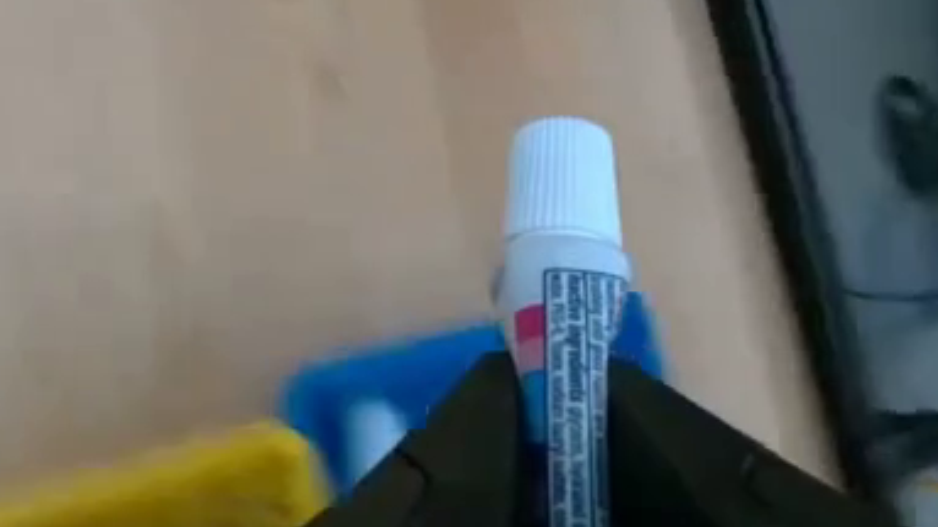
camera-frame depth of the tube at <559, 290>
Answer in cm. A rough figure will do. 9 cm
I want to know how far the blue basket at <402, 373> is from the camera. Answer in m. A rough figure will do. 0.22 m
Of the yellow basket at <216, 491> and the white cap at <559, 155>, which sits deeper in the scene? The yellow basket
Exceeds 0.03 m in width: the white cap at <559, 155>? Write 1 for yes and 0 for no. 0
